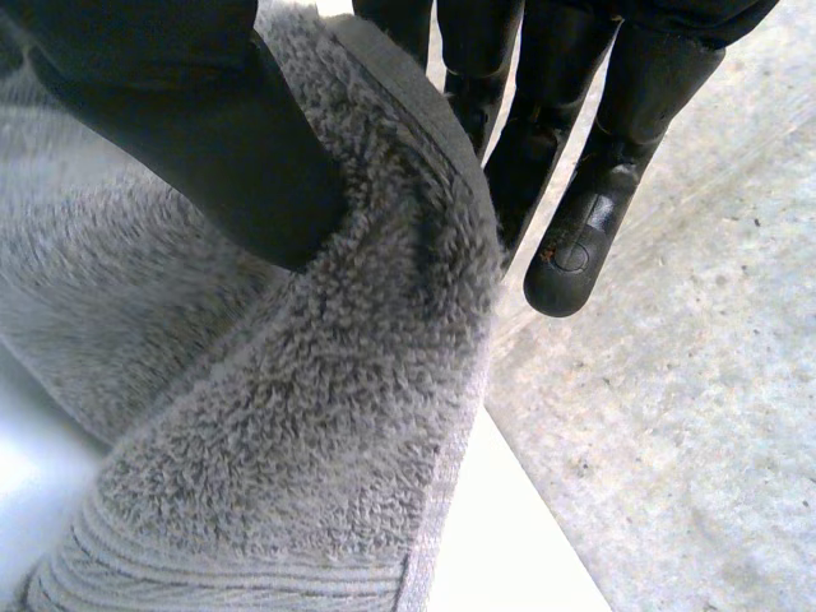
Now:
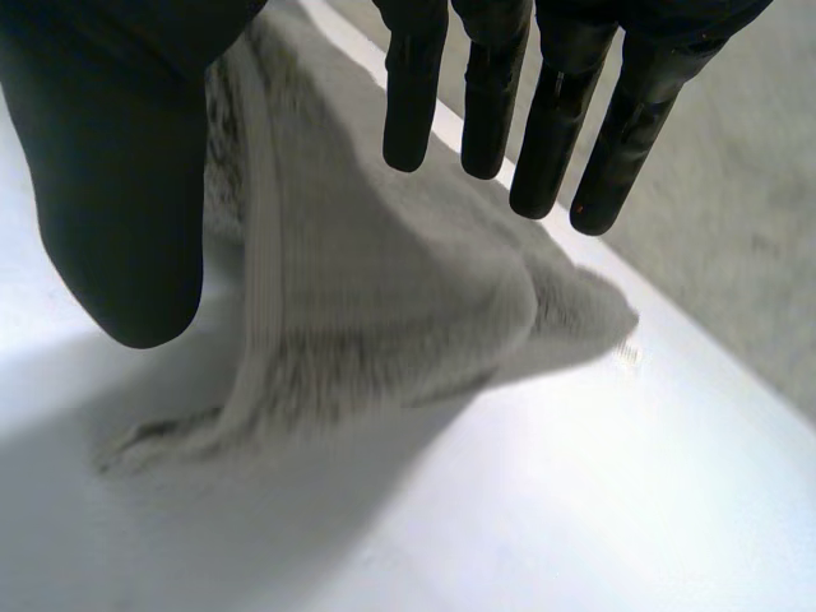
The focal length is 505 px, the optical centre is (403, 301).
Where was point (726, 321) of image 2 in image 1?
out of view
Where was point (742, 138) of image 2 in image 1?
[706, 510]
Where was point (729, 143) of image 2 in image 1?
[695, 510]
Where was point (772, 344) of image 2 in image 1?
out of view
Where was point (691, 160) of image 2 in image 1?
[661, 511]
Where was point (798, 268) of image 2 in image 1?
out of view
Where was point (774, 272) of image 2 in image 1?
out of view
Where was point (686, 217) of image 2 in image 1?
[650, 558]
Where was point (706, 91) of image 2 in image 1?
[682, 459]
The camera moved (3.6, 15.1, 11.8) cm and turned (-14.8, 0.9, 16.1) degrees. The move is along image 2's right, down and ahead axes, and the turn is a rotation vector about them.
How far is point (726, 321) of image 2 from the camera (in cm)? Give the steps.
Same point in image 1: out of view, so can't triangulate
Depth ≈ 56.2 cm
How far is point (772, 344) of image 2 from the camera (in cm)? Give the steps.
Same point in image 1: out of view, so can't triangulate
Depth ≈ 54.7 cm
